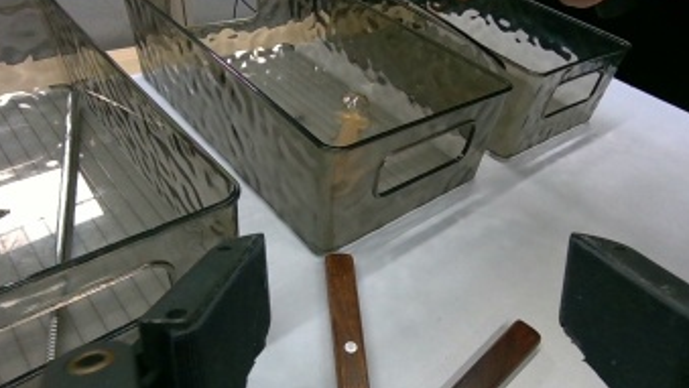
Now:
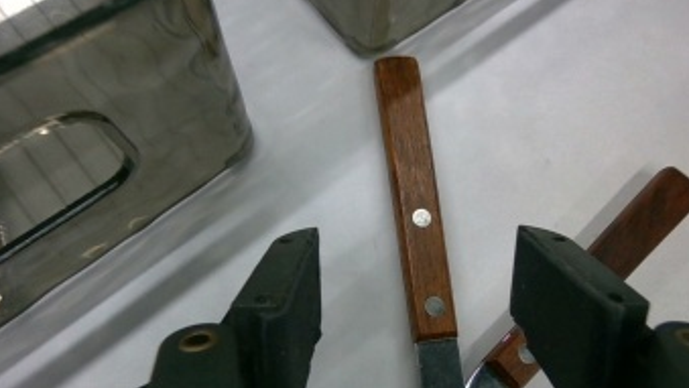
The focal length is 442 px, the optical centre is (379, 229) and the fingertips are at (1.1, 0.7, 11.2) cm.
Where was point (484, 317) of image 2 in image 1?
out of view
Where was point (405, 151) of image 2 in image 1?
[341, 307]
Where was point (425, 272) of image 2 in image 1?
[352, 381]
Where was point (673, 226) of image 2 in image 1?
[523, 356]
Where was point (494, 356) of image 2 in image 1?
out of view
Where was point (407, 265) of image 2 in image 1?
[340, 378]
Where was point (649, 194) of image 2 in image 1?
[504, 336]
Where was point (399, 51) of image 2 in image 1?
[342, 252]
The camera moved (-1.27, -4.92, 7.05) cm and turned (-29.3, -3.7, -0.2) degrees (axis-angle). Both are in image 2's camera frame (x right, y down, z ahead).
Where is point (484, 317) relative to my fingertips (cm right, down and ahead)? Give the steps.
In image 1: out of view, so can't triangulate
Depth ≈ 14.0 cm
Right of the camera = (x - centre x) × depth / focal length = (484 - 379) × 14.0 / 442 = 3.3 cm
Down from the camera = (y - centre y) × depth / focal length = (317 - 229) × 14.0 / 442 = 2.8 cm
From the fingertips = (right, down, depth) - fingertips = (3.3, 2.8, 14.0) - (1.1, 0.7, 11.2) = (2.2, 2.1, 2.8) cm
Between the fingers? no
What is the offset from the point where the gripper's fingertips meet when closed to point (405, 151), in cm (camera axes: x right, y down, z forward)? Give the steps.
In image 1: (341, 307)
Lens distortion: small
With the camera's turn undone = (341, 307) rotated by (29.3, 3.7, 0.2) degrees = (369, 74)
Parallax in y = 74 - 151 = -77 px
Pixels from centre = 74 - 229 = -155 px
Depth = (focal length × move down - pixels from centre × move ahead) / parallax = (442 × (-4.92) - (-155) × 7.05) / (-77) = (-2174.64 - (-1092.75)) / (-77) = -1081.89 / (-77) = 14.1 cm
Right of the camera = (x - centre x) × depth / focal length = (405 - 379) × 14.1 / 442 = 0.8 cm
Down from the camera = (y - centre y) × depth / focal length = (151 - 229) × 14.1 / 442 = -2.5 cm
From the fingertips = (right, down, depth) - fingertips = (0.8, -2.5, 14.1) - (1.1, 0.7, 11.2) = (-0.3, -3.2, 2.9) cm
Between the fingers? no
